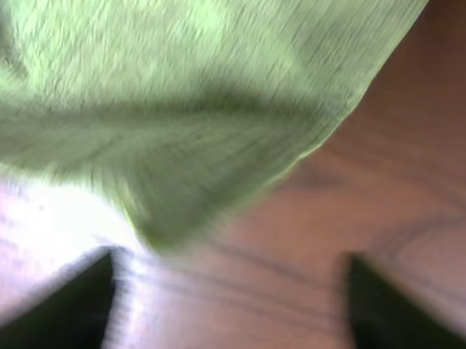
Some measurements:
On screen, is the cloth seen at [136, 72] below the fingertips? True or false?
False
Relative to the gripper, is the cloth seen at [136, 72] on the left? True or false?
True
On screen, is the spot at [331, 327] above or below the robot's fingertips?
Below
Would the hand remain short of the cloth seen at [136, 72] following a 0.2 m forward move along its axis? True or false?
False
